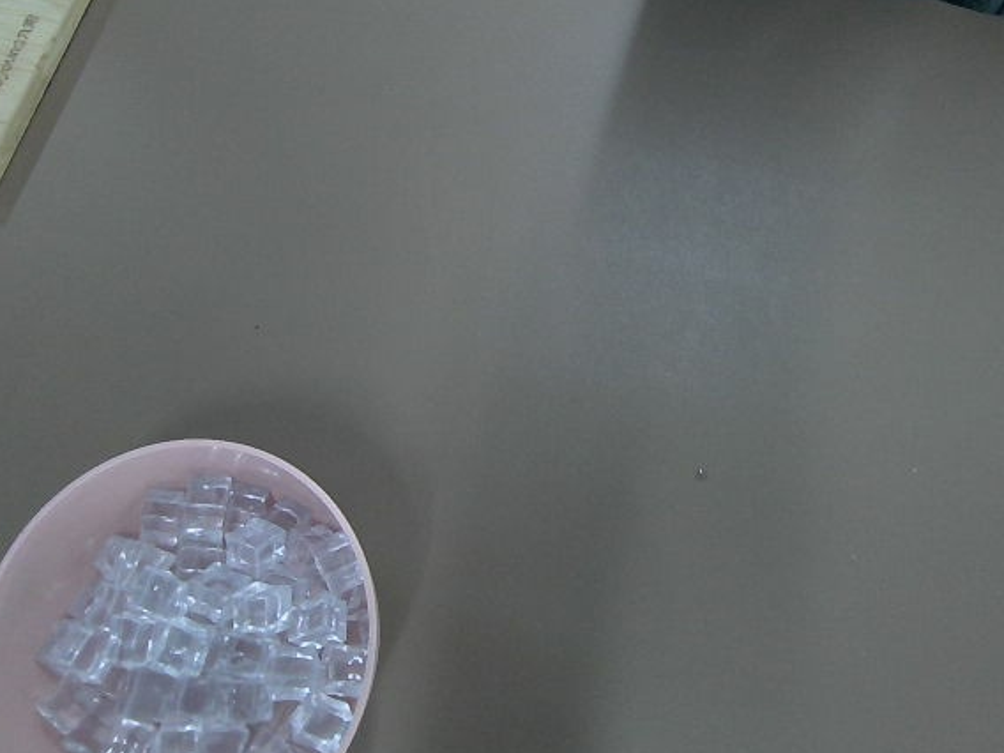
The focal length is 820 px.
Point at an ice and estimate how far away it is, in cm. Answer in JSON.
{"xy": [322, 718], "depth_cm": 40.5}
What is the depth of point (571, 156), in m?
0.566
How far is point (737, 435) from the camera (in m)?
0.499
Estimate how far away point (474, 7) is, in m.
0.610
